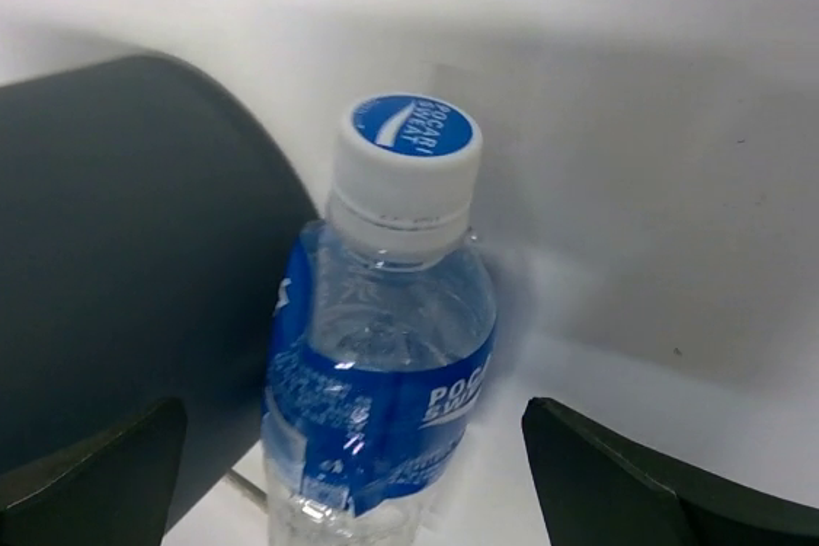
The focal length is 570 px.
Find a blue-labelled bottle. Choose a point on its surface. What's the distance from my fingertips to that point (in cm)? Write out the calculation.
Where the fingertips would meet: at (353, 409), depth ≈ 14.9 cm
Blue-labelled bottle: at (384, 319), depth ≈ 12.9 cm
Forward = object depth − fingertip depth = 12.9 − 14.9 = -2.0 cm
Right of the fingertips ≈ 0.7 cm
Down from the fingertips ≈ -2.3 cm
Total distance = √(forward² + right² + down²) = √((-2.0)² + 0.7² + (-2.3)²) = 3.1 cm
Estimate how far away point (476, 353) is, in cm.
13.7
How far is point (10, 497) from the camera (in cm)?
8.3
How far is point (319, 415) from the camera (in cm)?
14.0
